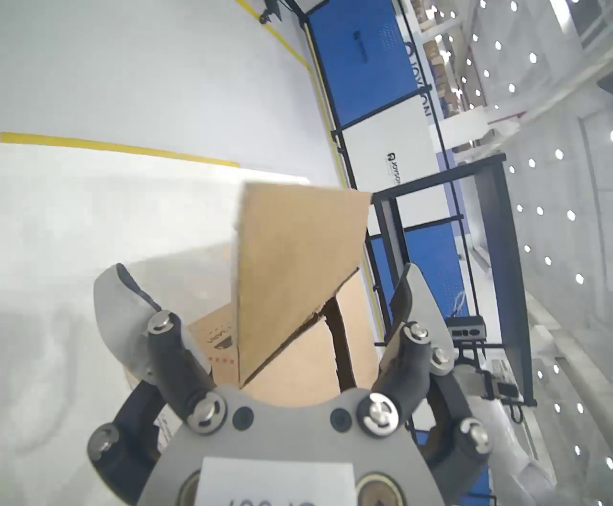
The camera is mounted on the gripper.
1. In terms of depth, which comes first from the camera: the spot at (151, 34) or the spot at (64, 308)?
The spot at (64, 308)
2. Quick one: depth of the spot at (72, 126)?
71.3 cm
3. At what distance from the camera does the spot at (445, 457) appear?
5.8 cm
4. is the spot at (187, 171) behind the spot at (400, 136) depth-wise
No
5. I'd like the distance from the camera to the spot at (391, 27).
228.2 cm
